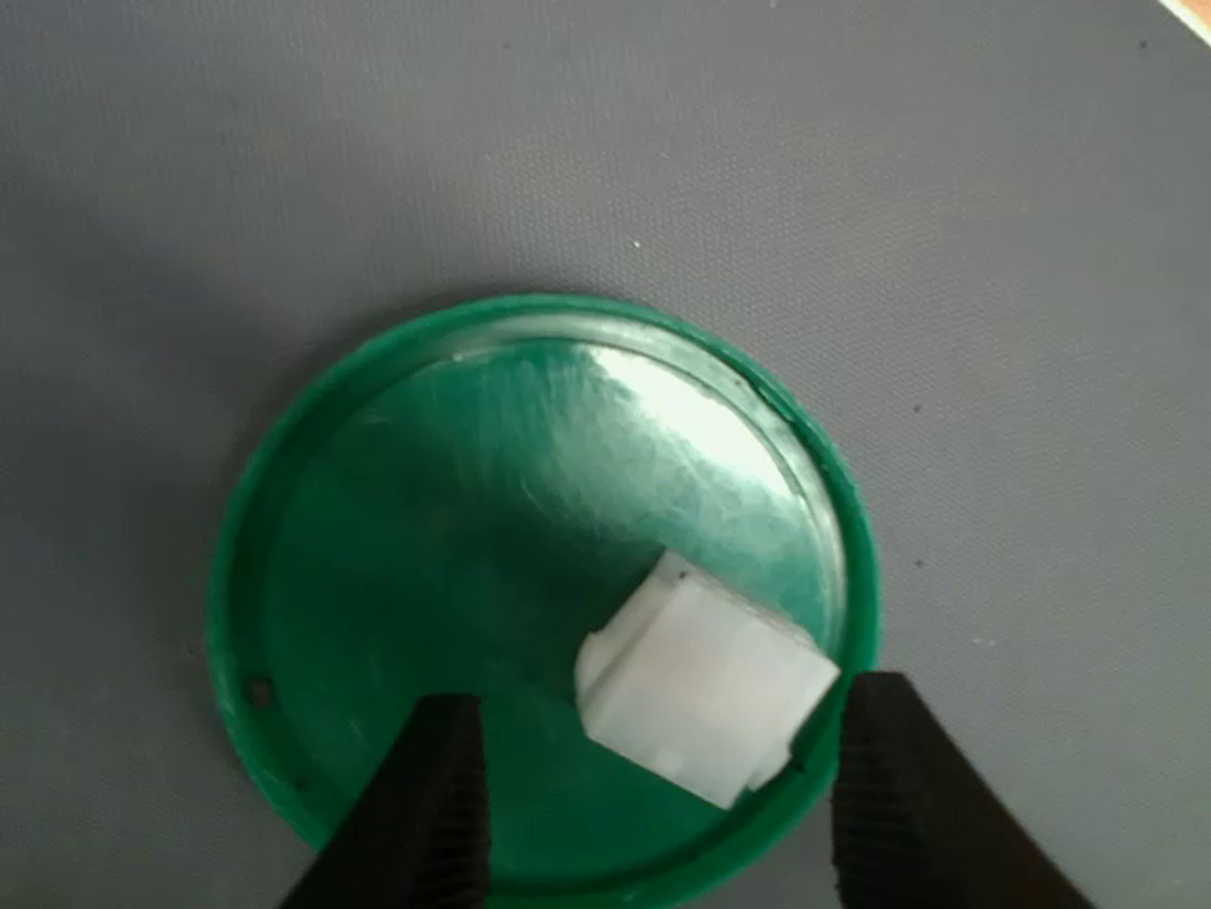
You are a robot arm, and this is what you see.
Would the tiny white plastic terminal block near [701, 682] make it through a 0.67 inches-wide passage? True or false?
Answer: false
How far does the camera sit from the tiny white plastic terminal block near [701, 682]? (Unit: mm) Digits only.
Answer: 148
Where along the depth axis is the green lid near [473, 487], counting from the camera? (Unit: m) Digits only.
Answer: 0.155
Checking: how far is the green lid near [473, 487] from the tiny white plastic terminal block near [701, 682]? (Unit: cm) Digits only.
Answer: 4.0
